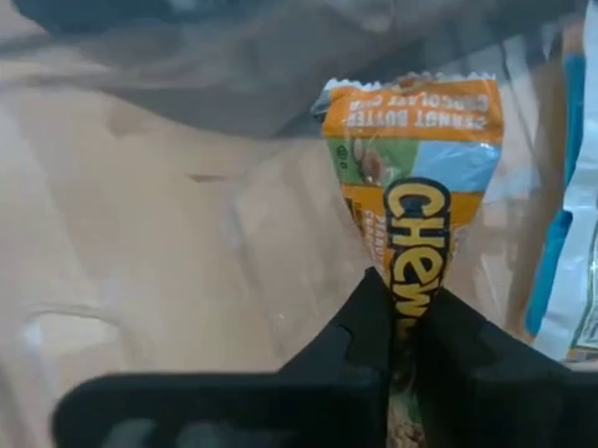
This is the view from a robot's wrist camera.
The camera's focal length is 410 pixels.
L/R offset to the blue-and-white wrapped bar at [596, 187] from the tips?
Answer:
7.2 centimeters right
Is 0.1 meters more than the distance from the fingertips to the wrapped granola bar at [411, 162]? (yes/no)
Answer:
Yes
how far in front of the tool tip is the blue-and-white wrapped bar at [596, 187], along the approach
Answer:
3.9 centimeters
